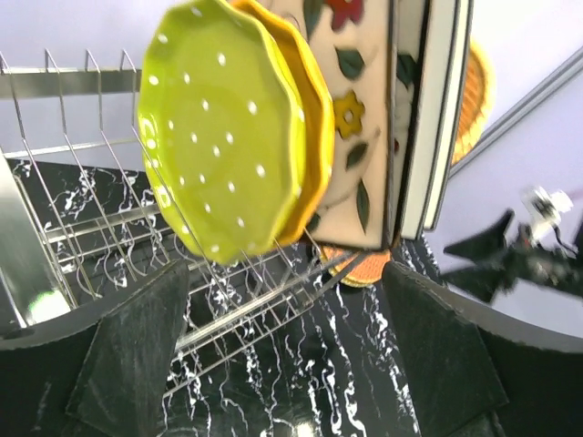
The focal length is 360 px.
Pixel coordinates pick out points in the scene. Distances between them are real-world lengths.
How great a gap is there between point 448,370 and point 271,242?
181 millimetres

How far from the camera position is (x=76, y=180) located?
2.098ft

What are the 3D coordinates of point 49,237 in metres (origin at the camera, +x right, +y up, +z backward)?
(-0.392, -0.025, -0.567)

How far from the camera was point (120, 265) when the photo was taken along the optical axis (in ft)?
1.95

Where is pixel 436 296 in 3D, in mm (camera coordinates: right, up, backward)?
(40, -21, -99)

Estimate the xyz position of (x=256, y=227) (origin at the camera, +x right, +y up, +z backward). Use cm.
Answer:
(-2.7, -0.4, -26.3)

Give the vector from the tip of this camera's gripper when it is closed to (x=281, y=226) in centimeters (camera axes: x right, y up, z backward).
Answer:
(-0.6, 1.6, -10.2)

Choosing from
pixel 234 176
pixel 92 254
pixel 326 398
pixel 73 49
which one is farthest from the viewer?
pixel 326 398

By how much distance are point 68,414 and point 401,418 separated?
2.392 ft

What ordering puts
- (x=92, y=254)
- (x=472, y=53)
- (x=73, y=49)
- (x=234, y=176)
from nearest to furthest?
(x=234, y=176)
(x=472, y=53)
(x=73, y=49)
(x=92, y=254)

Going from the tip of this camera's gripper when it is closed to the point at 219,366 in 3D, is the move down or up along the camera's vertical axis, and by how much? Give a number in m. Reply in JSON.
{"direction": "down", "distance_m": 0.216}

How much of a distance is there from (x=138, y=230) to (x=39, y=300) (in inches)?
17.85

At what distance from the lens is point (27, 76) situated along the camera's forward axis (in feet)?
0.92

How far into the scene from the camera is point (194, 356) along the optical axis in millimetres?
567

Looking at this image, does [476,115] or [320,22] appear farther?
[476,115]

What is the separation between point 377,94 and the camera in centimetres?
23.8

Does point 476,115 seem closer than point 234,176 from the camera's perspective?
No

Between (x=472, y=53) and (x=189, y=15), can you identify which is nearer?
(x=189, y=15)

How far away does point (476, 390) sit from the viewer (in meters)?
0.07

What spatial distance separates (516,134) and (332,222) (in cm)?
74.4

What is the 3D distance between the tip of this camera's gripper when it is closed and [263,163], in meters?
0.11

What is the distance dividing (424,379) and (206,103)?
0.24m

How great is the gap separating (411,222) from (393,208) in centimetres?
3.7

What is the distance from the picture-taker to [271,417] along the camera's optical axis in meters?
0.57

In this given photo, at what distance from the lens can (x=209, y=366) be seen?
1.868ft

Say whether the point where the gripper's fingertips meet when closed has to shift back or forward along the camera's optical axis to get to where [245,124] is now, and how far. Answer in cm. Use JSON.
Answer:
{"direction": "forward", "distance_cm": 9.9}

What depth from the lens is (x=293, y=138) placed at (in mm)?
210
